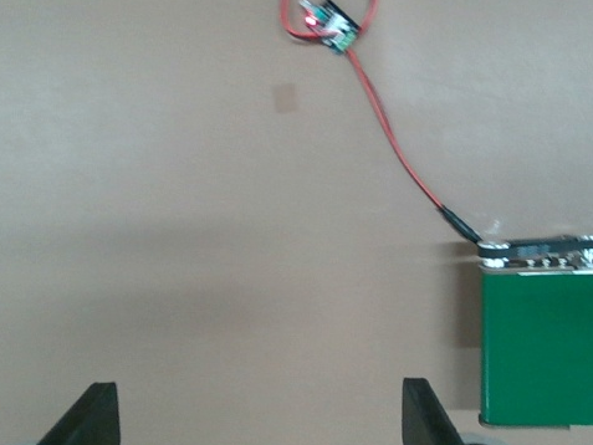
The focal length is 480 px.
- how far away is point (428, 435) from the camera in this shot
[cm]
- 12.1 centimeters.
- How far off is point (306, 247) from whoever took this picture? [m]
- 0.527 meters.
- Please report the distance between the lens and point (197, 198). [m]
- 0.528 meters.
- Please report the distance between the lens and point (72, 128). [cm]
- 52.7 centimeters.
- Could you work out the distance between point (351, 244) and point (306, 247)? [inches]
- 1.9 inches.
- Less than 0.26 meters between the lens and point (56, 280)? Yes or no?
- No.
